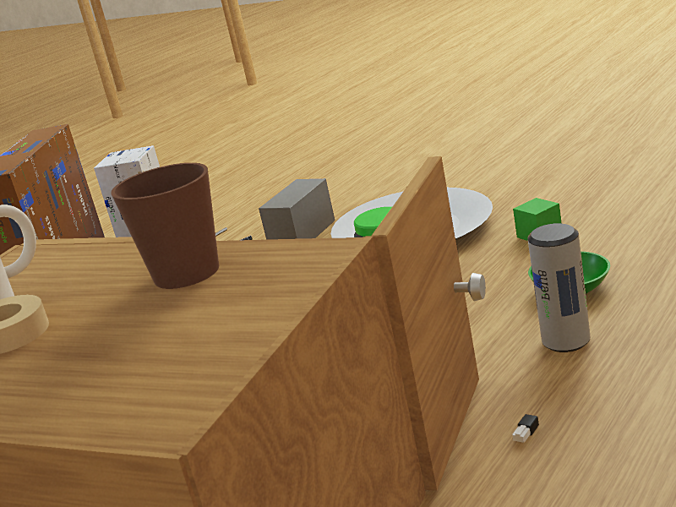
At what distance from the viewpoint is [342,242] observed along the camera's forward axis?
77.2cm

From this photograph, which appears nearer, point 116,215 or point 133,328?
point 133,328

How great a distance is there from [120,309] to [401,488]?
0.28 metres

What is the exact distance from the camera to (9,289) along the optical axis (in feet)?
2.59

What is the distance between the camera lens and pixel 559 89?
6.511 feet

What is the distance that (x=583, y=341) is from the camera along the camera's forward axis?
103.7 centimetres

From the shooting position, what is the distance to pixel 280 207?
144.1 centimetres

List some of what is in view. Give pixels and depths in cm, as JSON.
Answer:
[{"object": "cube", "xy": [535, 216], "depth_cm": 129.6}, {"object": "plug", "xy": [526, 427], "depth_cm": 91.5}]

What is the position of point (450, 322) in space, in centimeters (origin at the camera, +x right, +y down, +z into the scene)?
(11.0, 6.7, 93.0)

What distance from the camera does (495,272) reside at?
1.26 m

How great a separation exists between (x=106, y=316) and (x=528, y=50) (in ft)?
6.03

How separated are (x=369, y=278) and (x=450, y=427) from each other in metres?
0.23

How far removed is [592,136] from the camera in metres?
1.68

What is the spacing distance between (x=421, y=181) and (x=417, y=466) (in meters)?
0.26

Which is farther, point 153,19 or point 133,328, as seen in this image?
point 153,19

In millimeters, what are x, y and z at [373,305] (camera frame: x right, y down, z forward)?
(28, 42, 769)

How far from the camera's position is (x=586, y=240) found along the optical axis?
1.29 m

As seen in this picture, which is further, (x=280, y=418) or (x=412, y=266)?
(x=412, y=266)
